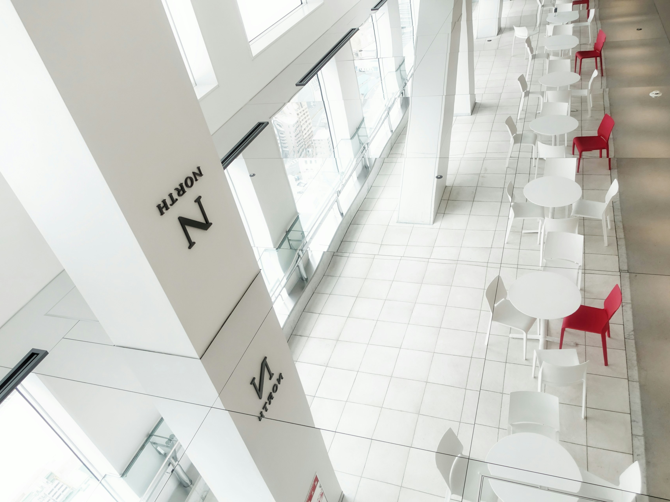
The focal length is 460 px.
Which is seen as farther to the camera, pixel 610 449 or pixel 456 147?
pixel 456 147

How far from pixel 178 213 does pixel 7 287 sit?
4.59 ft

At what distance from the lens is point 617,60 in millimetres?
6465

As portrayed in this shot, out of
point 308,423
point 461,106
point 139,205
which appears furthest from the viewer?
point 461,106

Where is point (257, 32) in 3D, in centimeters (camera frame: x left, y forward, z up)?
(114, 684, 320)

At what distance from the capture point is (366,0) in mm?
9055

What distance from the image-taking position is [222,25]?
18.0 feet

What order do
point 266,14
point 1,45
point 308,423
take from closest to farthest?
point 1,45 < point 308,423 < point 266,14

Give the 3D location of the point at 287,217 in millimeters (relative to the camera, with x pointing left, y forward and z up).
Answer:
(619, 6102, 444)

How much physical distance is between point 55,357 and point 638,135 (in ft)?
18.3

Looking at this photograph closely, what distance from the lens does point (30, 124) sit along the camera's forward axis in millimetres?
2072

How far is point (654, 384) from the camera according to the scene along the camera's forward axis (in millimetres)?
3434

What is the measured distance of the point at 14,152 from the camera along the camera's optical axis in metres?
2.23

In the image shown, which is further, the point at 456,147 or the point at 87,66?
the point at 456,147

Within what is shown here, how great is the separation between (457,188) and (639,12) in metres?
3.94

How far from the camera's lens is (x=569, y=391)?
4193 millimetres

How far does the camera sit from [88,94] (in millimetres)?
2062

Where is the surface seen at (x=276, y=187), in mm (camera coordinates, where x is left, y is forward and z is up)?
(771, 6212, 850)

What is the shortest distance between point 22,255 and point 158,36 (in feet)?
6.00

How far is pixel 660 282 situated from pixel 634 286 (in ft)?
1.17

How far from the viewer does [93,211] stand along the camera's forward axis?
2.30 meters

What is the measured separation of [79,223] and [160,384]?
1260 millimetres

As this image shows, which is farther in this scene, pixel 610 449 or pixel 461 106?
pixel 461 106
